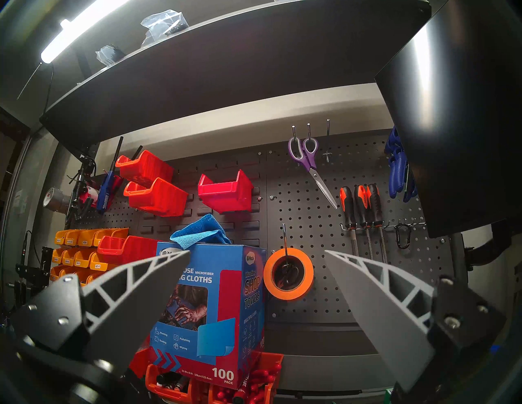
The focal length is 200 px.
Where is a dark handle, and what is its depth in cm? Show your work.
Location: (345, 194)
Endpoints: (344, 186), (352, 229)
Apparent size = sqrt((352 - 344)**2 + (229 - 186)**2) = 44 px
Actual size ~ 10.8 cm
Depth = focal length * actual size / apparent size = 200 * 10.8 / 44 = 49.1 cm
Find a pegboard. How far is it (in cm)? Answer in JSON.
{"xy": [298, 205], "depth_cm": 53.5}
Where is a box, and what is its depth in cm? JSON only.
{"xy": [207, 334], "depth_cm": 30.2}
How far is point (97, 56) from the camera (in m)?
0.491
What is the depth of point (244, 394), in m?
0.265
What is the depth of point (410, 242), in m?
0.429
